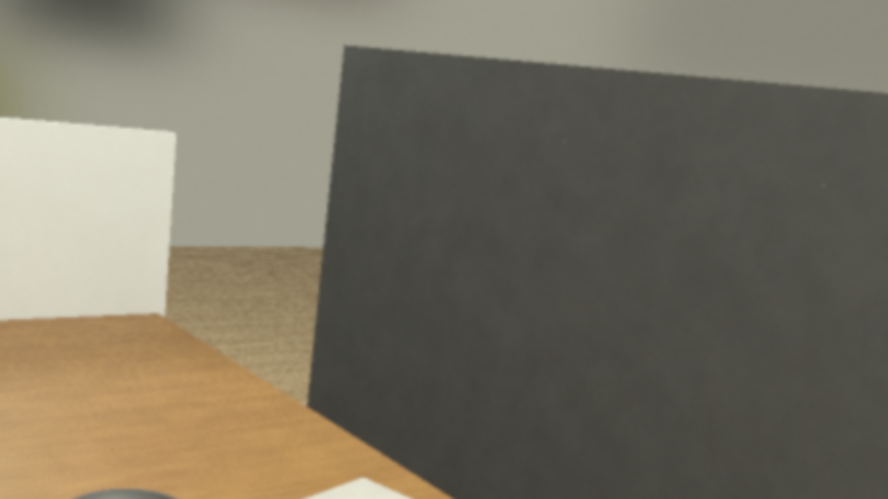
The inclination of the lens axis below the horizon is 9°.
